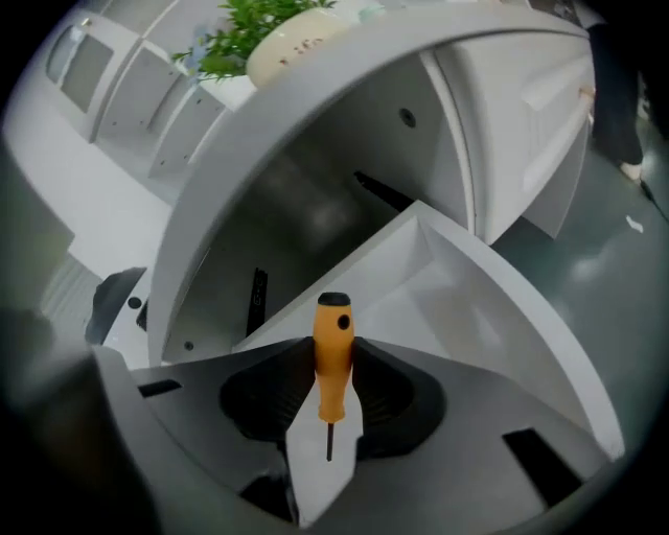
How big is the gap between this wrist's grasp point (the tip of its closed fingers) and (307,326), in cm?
8.0

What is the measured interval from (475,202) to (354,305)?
150 millimetres

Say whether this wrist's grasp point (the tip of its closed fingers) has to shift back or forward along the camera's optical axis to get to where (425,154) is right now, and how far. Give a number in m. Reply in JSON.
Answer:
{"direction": "back", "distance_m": 0.022}

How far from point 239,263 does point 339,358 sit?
36.0 cm

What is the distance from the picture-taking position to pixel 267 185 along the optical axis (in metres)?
0.419

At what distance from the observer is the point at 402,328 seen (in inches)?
6.11

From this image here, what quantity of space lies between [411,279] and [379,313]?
0.177ft

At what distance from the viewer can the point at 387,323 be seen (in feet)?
0.551

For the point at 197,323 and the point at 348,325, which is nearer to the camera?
the point at 348,325

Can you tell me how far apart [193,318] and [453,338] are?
1.241ft

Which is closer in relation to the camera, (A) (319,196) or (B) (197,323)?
(B) (197,323)

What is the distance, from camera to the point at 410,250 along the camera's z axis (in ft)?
0.476

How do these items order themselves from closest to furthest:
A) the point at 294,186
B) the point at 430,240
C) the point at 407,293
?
the point at 430,240 → the point at 407,293 → the point at 294,186

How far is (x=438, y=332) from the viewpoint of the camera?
0.130m

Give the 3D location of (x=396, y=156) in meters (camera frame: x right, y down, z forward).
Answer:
(0.055, -0.098, 0.122)

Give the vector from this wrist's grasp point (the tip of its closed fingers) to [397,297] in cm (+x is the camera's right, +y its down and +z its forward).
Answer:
(7.8, -1.5, 6.5)

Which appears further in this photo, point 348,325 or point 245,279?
point 245,279

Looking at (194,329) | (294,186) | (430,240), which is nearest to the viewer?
(430,240)

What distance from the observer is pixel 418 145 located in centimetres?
8.4

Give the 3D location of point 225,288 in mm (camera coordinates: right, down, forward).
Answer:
(-238, 53, 300)

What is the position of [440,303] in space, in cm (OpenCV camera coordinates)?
(10.5, 3.9, 13.9)

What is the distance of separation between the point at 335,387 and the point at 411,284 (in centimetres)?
12.9

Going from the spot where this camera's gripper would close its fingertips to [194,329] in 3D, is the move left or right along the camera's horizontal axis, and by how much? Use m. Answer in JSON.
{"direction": "left", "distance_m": 0.239}

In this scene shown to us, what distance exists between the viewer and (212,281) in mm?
284

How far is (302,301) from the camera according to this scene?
0.542 ft

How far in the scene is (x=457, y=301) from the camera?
12.8 centimetres

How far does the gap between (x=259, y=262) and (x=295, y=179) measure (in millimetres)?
260
